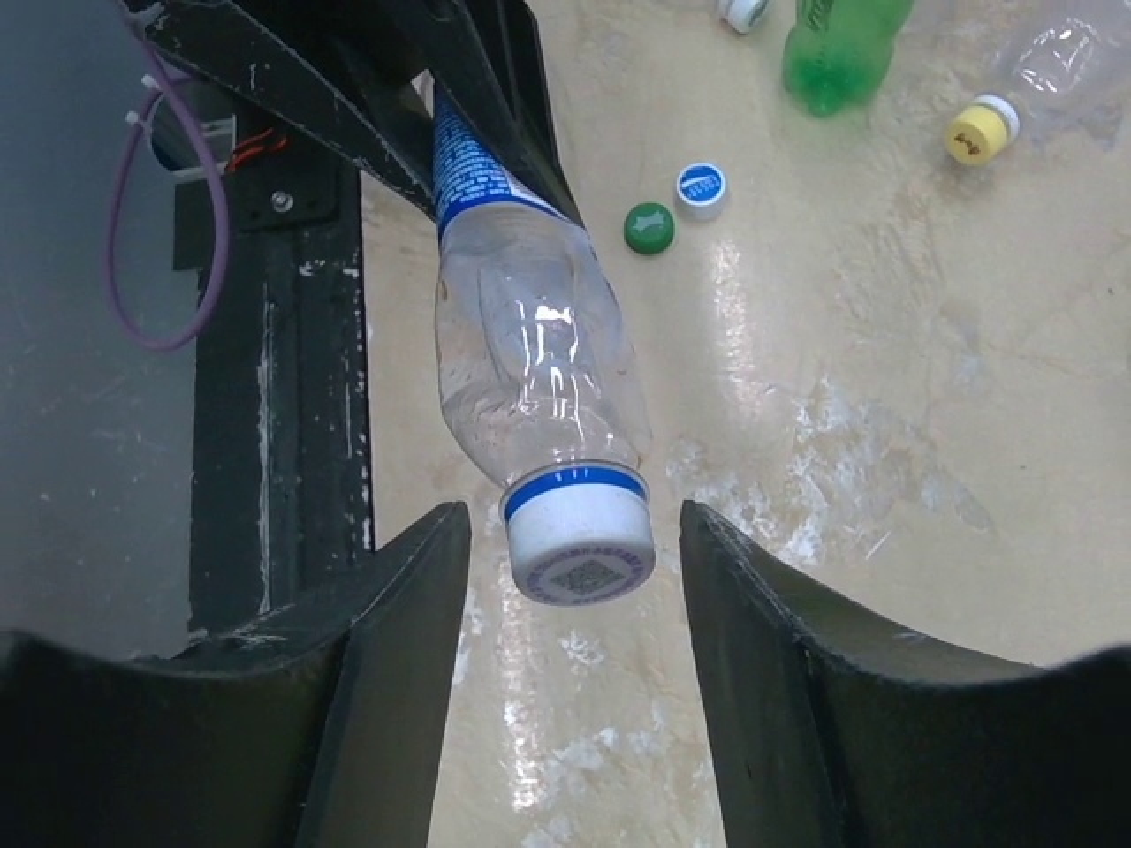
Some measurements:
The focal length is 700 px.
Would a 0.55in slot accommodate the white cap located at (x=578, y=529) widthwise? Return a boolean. False
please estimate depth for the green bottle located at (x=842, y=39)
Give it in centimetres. Approx. 36.5cm
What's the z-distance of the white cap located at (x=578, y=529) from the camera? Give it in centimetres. Approx. 13.0cm
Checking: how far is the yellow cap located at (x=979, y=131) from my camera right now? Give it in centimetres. Approx. 36.4cm
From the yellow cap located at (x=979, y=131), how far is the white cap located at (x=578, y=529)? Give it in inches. Approx. 14.3in
